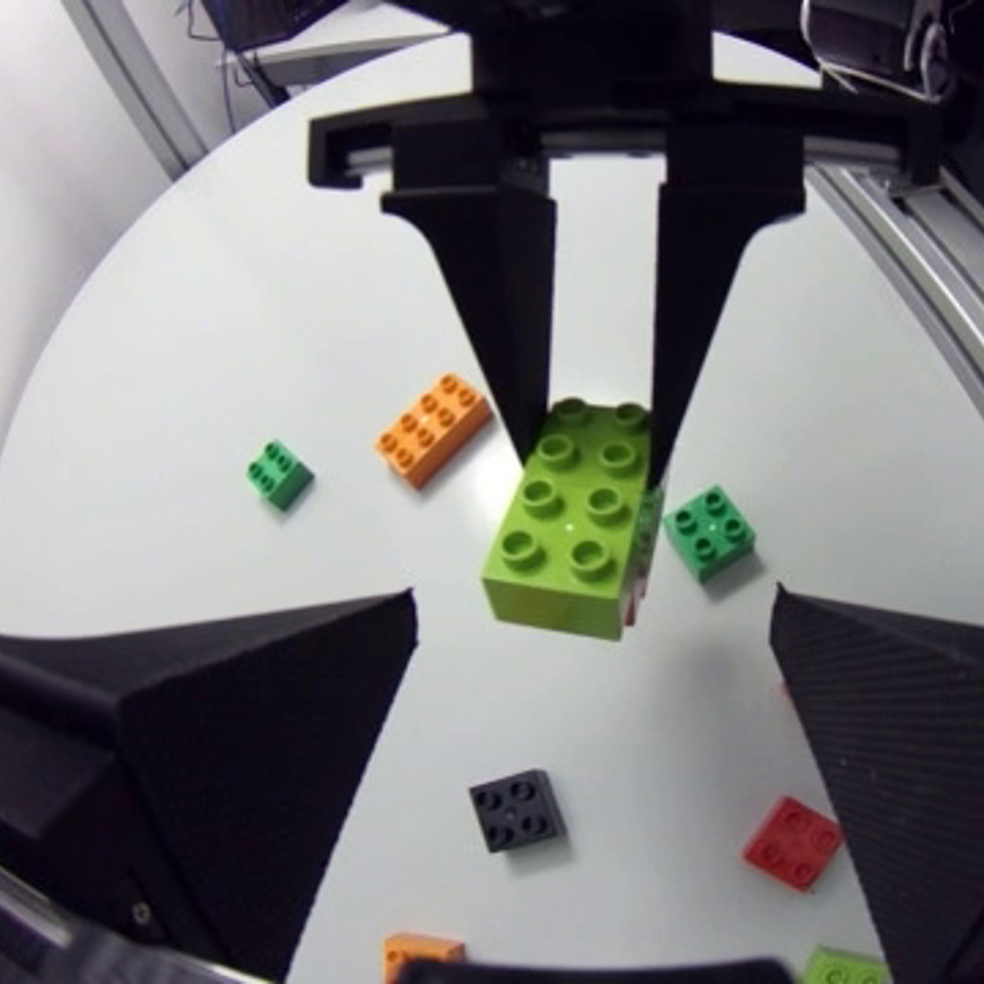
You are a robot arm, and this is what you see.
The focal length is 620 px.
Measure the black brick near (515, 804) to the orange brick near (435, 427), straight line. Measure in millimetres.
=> 198 mm
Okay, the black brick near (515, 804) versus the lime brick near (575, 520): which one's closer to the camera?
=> the lime brick
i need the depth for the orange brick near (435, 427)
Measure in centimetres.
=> 33.2 cm
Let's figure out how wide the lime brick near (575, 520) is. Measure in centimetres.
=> 3.2 cm
